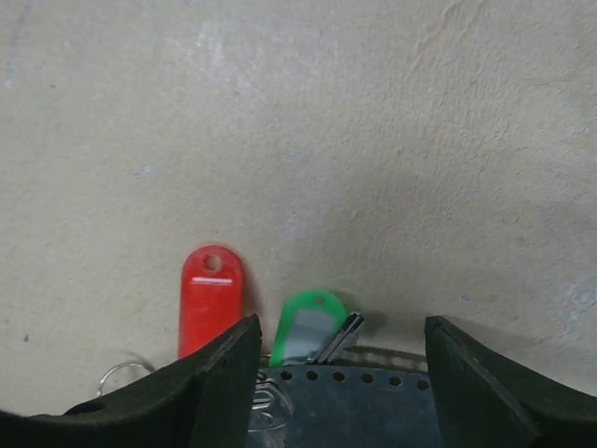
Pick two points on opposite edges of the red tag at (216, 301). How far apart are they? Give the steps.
True size ≈ 2.2 cm
Edges: (180, 300), (242, 303)
Apparent size = √((242 - 180)² + (303 - 300)²) = 62 px
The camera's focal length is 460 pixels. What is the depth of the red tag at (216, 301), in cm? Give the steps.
Depth = focal length × true size / apparent size = 460 × 2.2 / 62 = 16.3 cm
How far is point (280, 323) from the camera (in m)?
0.162
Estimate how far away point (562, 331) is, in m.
0.144
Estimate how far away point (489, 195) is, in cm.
13.5
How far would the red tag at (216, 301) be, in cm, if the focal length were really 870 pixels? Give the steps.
Depth = focal length × true size / apparent size = 870 × 2.2 / 62 = 30.9 cm
